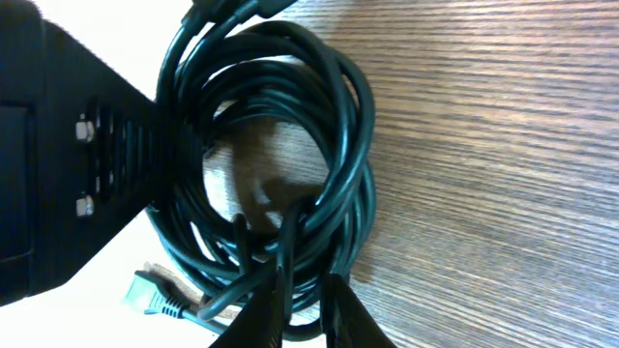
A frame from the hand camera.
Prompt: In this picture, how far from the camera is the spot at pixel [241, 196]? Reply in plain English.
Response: Estimated at 16.4 cm.

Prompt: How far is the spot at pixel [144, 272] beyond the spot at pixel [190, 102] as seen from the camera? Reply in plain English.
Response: It's 6.3 cm farther away.

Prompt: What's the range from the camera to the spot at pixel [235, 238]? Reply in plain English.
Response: The spot at pixel [235, 238] sits about 12.8 cm away.

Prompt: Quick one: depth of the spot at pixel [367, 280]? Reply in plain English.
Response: Depth: 13.6 cm.

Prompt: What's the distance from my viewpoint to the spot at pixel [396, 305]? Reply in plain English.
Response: Roughly 13.1 cm.

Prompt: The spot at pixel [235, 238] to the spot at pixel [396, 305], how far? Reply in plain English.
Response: Just about 7.3 cm.

